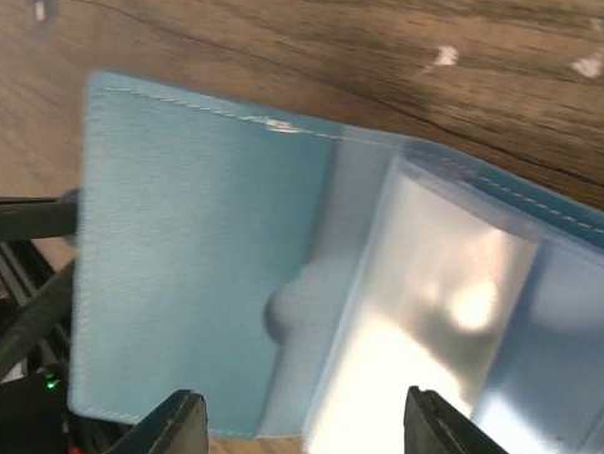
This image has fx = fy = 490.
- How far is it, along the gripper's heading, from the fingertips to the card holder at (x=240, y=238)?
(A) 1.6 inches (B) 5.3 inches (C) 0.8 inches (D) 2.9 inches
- A
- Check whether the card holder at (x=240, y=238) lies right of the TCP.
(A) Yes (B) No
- B
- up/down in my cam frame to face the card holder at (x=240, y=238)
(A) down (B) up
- B
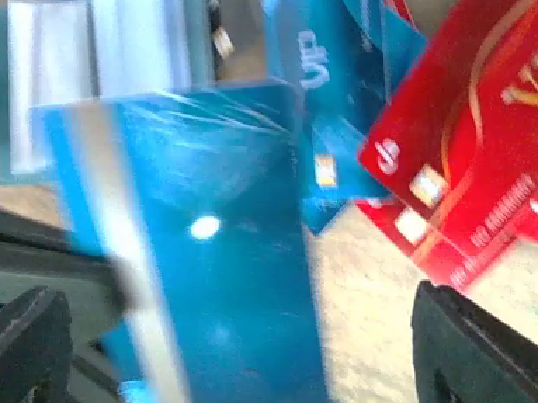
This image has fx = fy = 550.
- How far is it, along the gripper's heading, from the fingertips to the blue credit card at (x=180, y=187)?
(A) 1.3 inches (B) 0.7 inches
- A
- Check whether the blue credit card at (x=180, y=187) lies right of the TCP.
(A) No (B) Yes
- A
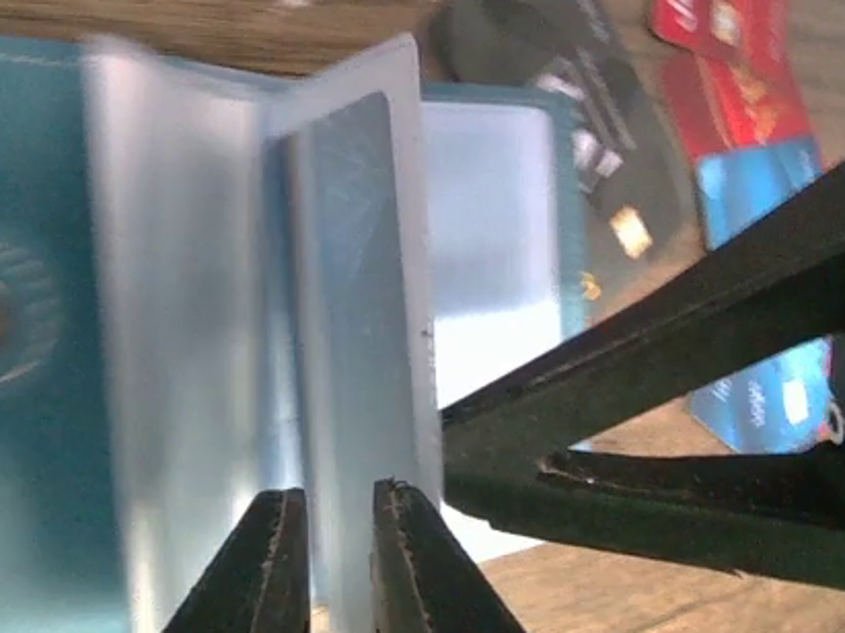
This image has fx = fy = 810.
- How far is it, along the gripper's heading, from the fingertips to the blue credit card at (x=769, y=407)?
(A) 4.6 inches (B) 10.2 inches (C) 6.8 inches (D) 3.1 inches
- A
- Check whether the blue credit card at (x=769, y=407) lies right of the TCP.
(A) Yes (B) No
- A
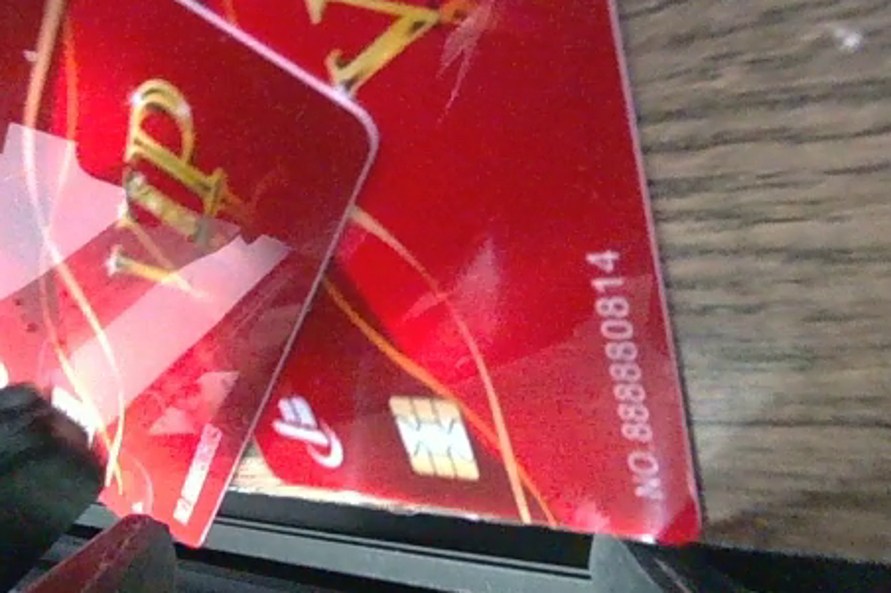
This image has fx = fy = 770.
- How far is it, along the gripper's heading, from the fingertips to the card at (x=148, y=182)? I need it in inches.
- 0.3 inches
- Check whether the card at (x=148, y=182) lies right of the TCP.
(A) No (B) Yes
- A
